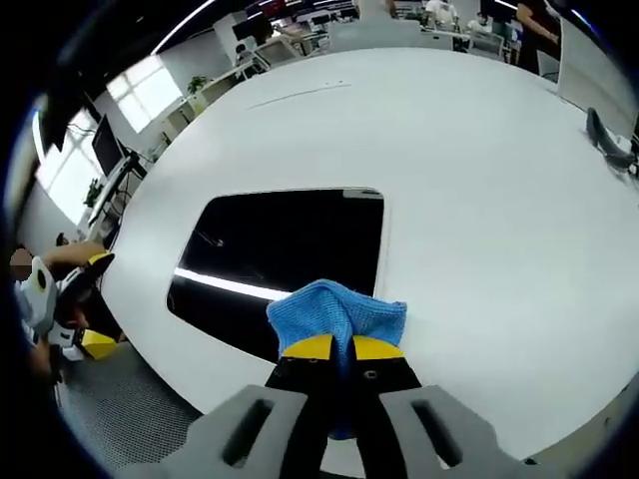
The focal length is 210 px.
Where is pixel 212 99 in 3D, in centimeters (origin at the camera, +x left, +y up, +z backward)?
(201.1, 244.6, -254.4)

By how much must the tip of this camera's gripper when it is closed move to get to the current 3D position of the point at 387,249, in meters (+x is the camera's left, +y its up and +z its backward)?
(-0.033, 0.050, -0.031)

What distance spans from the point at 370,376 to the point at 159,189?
0.557m

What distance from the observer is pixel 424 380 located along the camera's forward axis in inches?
4.21

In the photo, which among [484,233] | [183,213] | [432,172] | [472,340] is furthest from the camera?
[183,213]

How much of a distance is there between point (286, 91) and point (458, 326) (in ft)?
1.966

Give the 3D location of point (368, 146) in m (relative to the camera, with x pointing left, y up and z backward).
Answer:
(-0.046, 0.115, -0.229)

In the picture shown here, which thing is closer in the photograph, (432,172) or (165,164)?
(432,172)

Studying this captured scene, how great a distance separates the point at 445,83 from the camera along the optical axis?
30.8 cm

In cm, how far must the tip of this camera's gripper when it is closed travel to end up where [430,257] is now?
8.1

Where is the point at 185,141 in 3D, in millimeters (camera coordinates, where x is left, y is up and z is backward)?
(477, 334, -511)

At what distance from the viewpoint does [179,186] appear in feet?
1.087

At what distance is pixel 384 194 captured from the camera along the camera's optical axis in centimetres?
18.7

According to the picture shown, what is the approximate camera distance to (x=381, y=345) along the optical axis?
9.4cm

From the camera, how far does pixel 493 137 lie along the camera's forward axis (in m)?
0.196

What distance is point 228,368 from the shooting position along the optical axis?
0.463 feet

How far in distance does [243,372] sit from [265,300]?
66 millimetres

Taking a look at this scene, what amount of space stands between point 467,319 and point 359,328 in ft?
0.269

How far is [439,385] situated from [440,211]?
5.51 inches

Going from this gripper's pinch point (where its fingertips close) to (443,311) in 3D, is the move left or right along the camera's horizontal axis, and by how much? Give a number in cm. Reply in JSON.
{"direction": "right", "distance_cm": 6.8}

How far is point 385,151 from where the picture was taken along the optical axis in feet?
0.717

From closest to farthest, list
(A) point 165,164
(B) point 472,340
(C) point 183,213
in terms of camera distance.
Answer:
(B) point 472,340, (C) point 183,213, (A) point 165,164

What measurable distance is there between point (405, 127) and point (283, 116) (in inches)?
9.31

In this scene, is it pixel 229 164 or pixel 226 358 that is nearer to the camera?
pixel 226 358

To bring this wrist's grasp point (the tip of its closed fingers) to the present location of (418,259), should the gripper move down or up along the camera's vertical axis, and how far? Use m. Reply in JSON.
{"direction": "up", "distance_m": 0.042}

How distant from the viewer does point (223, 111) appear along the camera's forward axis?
0.538 m

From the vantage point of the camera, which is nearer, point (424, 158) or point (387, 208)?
point (387, 208)
